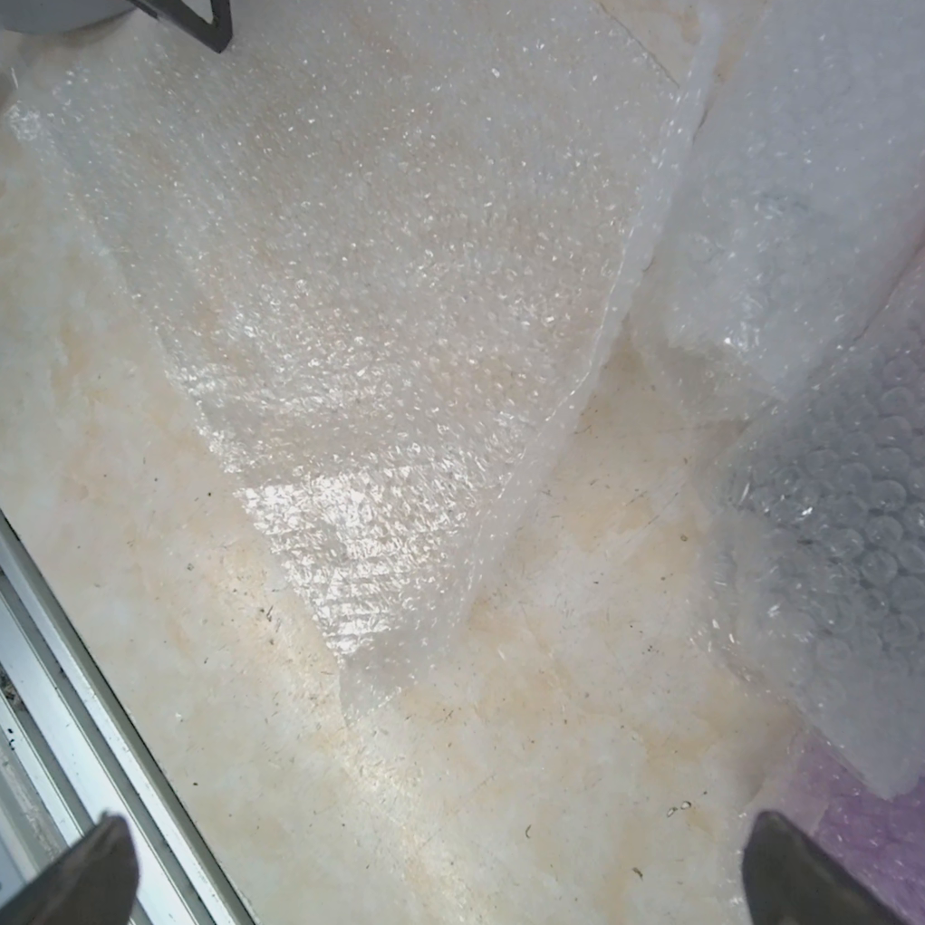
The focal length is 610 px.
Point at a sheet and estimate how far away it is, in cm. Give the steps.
Position in the image: (382, 232)
Opposite edges: (173, 364), (660, 66)
Span in pixels = √((660 − 173)² + (364 − 66)²) = 571 px
Real span ≈ 30.4 cm
Distance from the camera = focal length × real span ÷ span in pixels = 610 × 30.4 ÷ 571 = 32.5 cm
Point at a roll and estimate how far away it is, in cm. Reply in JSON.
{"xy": [807, 136], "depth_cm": 22.7}
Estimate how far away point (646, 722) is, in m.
0.285
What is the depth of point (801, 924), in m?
0.077
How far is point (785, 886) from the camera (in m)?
0.081
